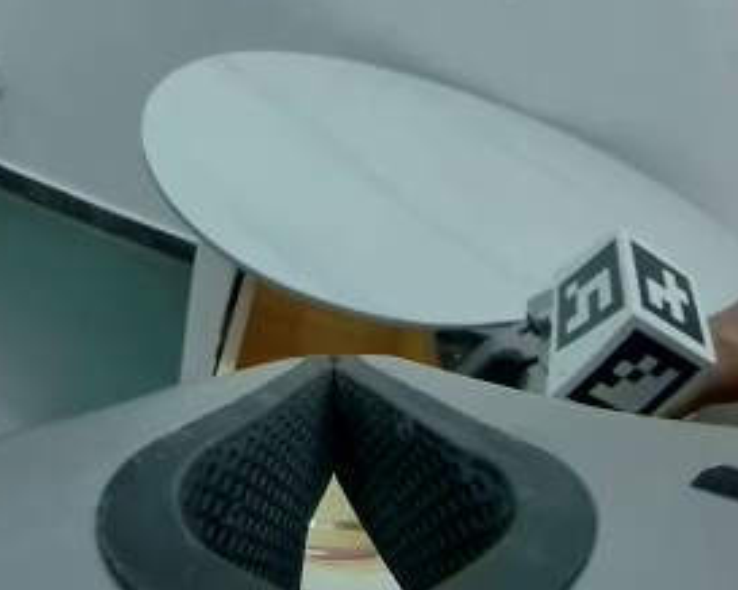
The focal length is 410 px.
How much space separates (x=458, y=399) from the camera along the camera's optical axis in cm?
9.7

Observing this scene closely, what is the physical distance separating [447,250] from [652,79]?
0.754 m

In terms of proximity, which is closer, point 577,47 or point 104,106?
point 577,47

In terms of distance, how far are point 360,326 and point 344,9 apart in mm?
590

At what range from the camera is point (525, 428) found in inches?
3.27

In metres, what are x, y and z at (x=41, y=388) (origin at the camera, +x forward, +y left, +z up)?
(0.817, 0.739, -0.269)

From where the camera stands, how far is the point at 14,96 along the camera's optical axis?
2.583 feet

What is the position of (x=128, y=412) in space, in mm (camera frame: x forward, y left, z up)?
(81, 49, -28)

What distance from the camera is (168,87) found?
1.284 feet

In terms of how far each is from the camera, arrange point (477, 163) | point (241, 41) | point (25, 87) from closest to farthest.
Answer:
point (477, 163)
point (241, 41)
point (25, 87)

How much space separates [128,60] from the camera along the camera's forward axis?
0.729m

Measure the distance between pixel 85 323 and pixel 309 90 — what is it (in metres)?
0.873

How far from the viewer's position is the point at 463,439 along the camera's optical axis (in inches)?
3.17

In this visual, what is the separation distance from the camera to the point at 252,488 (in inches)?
3.38

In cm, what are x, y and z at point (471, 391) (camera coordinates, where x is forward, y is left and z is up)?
(10.2, -2.4, -2.3)

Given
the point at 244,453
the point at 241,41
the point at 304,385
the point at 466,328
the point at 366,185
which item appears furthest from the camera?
the point at 241,41

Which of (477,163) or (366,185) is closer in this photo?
(366,185)

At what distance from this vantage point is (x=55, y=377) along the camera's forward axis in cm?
84.6

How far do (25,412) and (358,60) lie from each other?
1070mm

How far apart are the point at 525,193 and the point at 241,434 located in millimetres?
532

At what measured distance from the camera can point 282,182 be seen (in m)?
0.360

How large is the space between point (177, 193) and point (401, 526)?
0.288 m

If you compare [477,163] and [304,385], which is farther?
[477,163]
